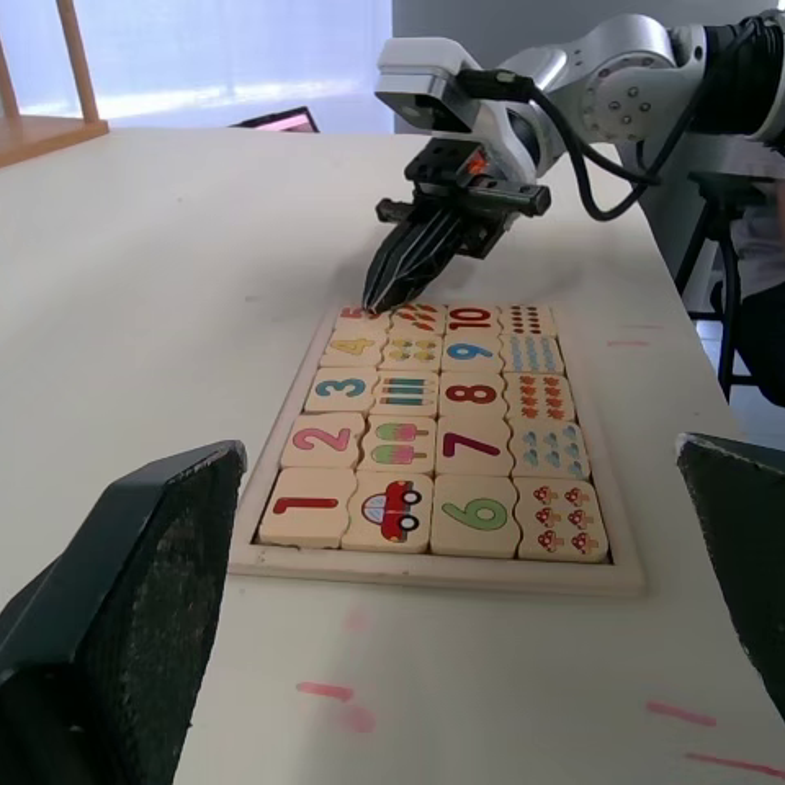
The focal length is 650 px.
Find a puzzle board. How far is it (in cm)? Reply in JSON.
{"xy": [437, 457], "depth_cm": 23.9}
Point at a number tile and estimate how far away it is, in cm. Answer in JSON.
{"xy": [473, 519], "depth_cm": 21.2}
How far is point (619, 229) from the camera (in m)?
0.47
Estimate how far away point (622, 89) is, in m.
0.36
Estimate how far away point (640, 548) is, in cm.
20.6
